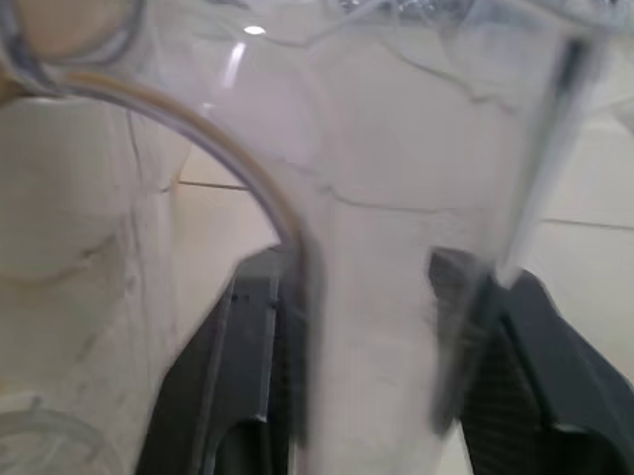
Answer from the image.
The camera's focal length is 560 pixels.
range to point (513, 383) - 6.7 centimetres
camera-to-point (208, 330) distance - 6.8 centimetres
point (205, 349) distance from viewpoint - 6.6 centimetres
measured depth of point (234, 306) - 7.1 centimetres
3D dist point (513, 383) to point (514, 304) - 1.2 centimetres
